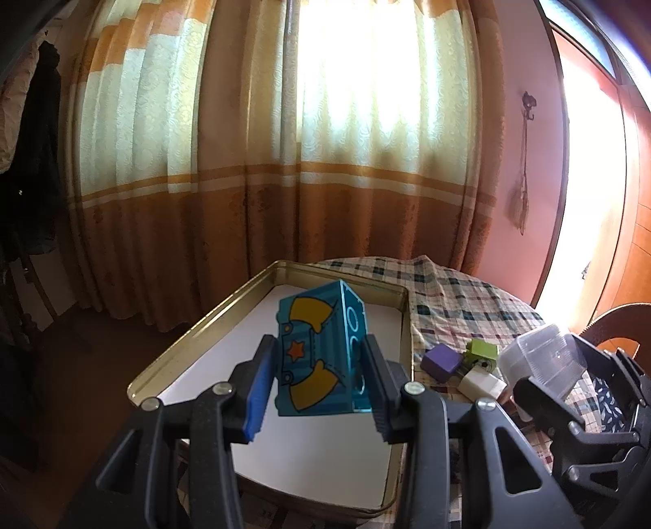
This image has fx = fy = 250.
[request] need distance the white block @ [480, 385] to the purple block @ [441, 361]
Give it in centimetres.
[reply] 5.5 centimetres
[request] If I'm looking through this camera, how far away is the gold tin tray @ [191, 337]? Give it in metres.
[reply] 0.209 metres
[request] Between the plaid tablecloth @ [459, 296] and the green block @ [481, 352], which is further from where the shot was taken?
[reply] The plaid tablecloth
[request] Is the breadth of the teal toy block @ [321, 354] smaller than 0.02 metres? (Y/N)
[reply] N
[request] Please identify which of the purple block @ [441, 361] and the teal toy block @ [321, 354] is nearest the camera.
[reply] The teal toy block
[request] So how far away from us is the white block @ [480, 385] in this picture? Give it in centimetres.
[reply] 20.2 centimetres
